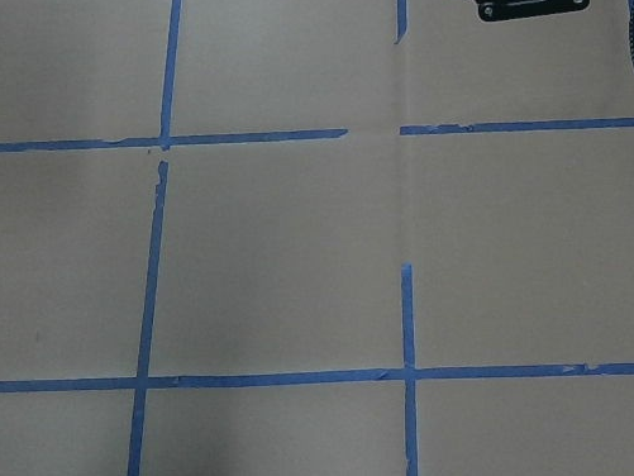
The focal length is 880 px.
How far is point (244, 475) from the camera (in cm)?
75.7
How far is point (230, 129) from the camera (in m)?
0.898
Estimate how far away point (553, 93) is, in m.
0.897
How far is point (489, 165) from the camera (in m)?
0.864
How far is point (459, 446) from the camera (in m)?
0.759
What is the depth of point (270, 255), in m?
0.836
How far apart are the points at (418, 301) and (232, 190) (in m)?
0.214
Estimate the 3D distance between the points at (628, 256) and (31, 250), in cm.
56.9
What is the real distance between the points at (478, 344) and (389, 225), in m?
0.139
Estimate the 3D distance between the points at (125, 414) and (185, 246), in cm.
16.0
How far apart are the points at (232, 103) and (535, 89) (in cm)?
31.1
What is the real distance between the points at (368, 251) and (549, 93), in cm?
24.6
